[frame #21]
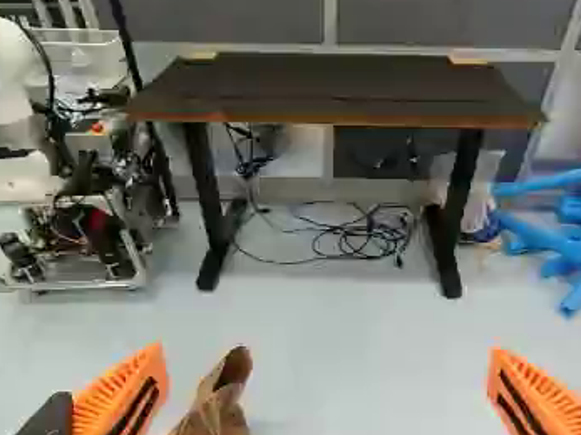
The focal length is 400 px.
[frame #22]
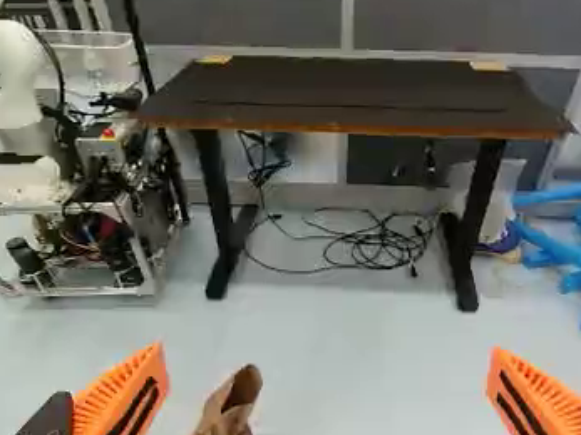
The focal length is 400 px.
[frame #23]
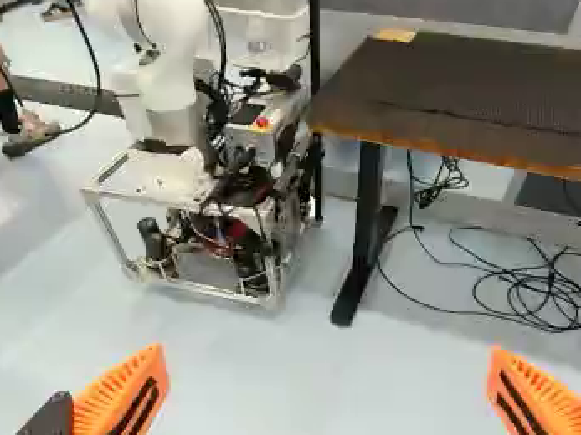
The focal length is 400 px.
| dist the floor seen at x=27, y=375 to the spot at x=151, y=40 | 0.94 meters. |
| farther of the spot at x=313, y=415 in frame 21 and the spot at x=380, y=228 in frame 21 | The spot at x=380, y=228 in frame 21. |
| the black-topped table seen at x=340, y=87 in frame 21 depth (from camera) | 1.23 meters. |
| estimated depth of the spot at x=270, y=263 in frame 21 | 1.57 meters. |
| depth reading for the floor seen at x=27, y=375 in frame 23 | 1.11 meters. |
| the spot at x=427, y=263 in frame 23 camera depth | 1.35 meters. |
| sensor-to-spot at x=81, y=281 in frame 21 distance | 1.40 meters. |
